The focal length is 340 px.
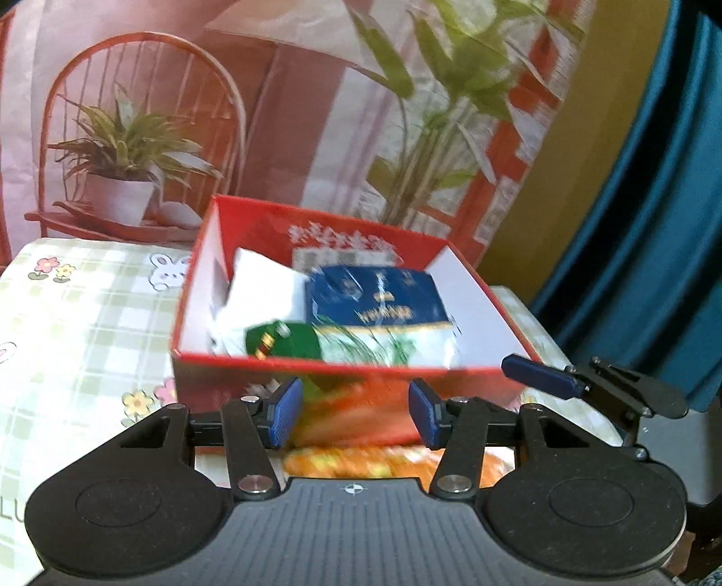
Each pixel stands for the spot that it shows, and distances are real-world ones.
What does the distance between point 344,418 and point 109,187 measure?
21.26 inches

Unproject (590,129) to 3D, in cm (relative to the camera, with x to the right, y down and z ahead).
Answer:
(48.6, -36.2, 50.5)

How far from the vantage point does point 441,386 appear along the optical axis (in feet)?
0.771

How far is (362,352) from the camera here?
0.274 meters

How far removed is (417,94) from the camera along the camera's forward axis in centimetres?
44.4

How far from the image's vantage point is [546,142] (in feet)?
1.702

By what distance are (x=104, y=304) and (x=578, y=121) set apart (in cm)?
84.0

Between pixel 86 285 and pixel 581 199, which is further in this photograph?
pixel 581 199

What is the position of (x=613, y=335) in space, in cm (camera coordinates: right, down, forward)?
(52.5, 6.3, 53.9)

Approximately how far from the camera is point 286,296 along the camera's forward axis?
30.7cm

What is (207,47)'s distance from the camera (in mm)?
344

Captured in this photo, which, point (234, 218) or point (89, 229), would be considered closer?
point (234, 218)

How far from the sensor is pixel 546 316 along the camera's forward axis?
79.0cm

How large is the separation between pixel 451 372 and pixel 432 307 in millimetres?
109

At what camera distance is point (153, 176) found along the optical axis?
1.485 feet

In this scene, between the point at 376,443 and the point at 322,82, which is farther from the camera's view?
the point at 322,82

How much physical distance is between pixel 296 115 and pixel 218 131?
4.80 inches

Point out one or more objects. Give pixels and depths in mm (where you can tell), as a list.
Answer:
- blue pack [379,302]: 313 mm
- checked tablecloth [80,315]: 287 mm
- green-and-white pack [325,347]
- white folded pack [266,293]: 291 mm
